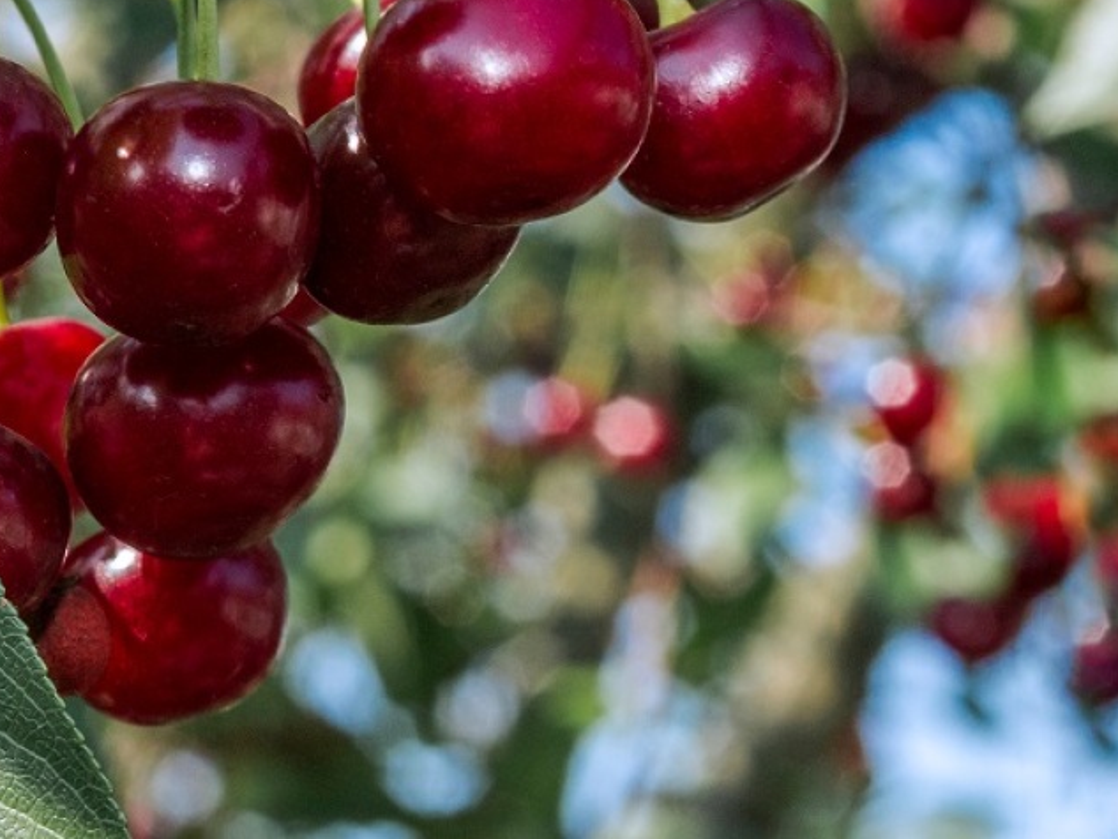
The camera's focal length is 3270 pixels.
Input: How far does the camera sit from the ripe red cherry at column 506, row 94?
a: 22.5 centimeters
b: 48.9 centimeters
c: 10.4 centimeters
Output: a
